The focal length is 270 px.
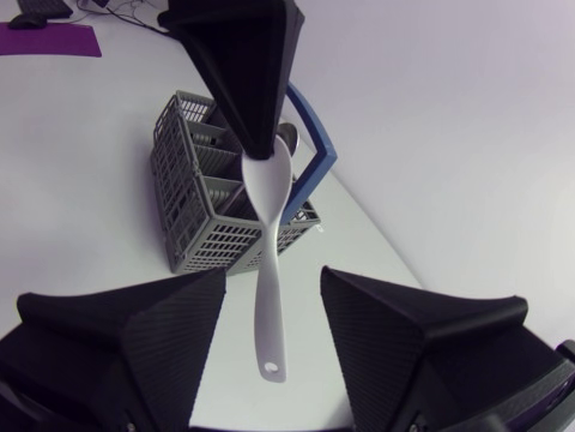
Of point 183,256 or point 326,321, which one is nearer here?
point 183,256

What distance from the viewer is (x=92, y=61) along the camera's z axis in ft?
1.39

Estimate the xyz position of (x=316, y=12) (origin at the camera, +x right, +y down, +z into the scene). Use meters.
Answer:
(0.106, -0.674, 0.721)

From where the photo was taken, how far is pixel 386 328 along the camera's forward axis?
0.210 feet

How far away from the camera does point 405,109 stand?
663 mm

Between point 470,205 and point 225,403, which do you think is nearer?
point 225,403

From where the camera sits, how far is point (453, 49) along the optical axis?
53.8cm

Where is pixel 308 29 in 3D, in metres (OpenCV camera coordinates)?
(0.076, -0.618, 0.753)

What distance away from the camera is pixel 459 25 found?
0.50 m

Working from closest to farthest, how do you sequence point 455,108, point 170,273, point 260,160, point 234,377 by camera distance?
1. point 260,160
2. point 234,377
3. point 170,273
4. point 455,108

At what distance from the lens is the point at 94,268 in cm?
23.0

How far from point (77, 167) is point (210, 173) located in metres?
0.19

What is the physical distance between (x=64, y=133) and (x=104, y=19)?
2.240 feet

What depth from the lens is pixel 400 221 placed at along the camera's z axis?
73.6cm

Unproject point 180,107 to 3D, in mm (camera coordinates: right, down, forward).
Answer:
(-134, -136, 304)

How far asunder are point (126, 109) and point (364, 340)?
516 mm

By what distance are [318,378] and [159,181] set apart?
1.071 feet

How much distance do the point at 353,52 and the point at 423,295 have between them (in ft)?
2.72

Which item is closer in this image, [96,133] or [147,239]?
[147,239]

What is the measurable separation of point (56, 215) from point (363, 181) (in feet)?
2.43

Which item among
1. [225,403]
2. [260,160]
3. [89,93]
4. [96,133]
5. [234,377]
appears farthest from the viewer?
[89,93]

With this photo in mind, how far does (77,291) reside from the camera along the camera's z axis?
0.667 feet

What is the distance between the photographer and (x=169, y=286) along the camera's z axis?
0.249ft
